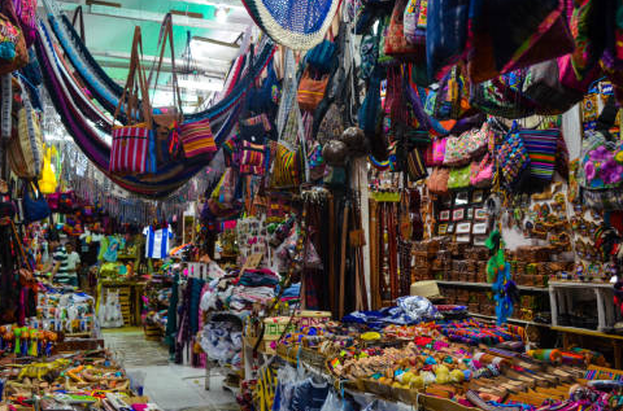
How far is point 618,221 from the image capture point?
9.29ft

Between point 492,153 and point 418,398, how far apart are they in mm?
4038

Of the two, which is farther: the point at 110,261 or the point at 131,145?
the point at 110,261

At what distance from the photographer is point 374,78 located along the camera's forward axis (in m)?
3.66

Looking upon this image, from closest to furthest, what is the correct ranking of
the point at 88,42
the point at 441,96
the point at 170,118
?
1. the point at 441,96
2. the point at 170,118
3. the point at 88,42

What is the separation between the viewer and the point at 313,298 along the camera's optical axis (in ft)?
14.8

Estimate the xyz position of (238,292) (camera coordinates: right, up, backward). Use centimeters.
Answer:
(-79, -94, -618)

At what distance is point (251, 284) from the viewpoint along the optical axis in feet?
20.5

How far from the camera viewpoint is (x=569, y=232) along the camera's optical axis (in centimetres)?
554

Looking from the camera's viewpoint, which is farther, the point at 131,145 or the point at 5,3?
the point at 131,145

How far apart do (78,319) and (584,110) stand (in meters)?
5.35

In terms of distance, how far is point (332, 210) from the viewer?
14.6ft

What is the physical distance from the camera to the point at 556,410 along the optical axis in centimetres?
194

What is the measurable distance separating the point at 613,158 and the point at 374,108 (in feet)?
5.16

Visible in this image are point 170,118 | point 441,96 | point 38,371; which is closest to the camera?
point 441,96

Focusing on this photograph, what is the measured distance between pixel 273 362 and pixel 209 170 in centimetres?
288

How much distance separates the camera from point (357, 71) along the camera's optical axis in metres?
4.38

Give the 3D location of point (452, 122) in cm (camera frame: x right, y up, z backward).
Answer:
(144, 85, -582)

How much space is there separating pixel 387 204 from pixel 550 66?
8.74 feet

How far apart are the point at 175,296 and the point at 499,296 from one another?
6.01 meters

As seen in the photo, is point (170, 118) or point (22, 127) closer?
point (22, 127)

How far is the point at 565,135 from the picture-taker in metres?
5.56

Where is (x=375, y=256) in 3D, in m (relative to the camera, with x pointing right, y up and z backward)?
(0.50, -0.39, -4.40)
